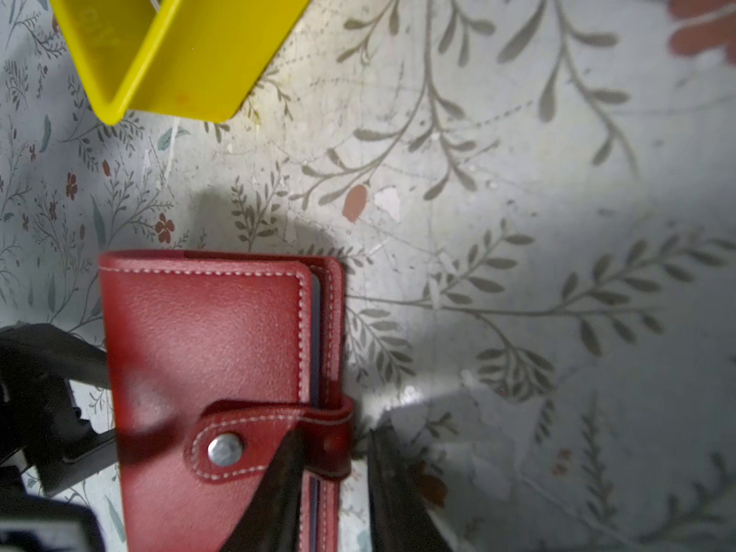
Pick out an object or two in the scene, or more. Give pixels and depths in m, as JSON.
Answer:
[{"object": "yellow tray", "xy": [178, 53], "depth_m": 0.075}]

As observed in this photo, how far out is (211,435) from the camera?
8.7 cm

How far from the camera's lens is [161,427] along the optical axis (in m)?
0.09

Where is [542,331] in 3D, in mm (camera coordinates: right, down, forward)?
(40, 12, 76)

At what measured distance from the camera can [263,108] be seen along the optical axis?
4.14 inches

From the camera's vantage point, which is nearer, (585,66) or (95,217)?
(585,66)

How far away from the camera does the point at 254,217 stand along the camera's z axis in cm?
11.2

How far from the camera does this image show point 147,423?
0.09 metres

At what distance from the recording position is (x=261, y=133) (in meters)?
0.11

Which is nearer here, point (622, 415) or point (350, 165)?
point (622, 415)

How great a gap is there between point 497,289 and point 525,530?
0.06 meters

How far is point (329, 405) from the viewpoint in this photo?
3.81 inches

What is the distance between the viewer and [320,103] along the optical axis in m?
0.10

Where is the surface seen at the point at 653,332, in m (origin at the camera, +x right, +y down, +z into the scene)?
(0.056, 0.010, 0.068)

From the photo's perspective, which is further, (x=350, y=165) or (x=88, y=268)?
(x=88, y=268)

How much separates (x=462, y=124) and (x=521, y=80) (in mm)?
14

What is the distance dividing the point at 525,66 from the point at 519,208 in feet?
0.10
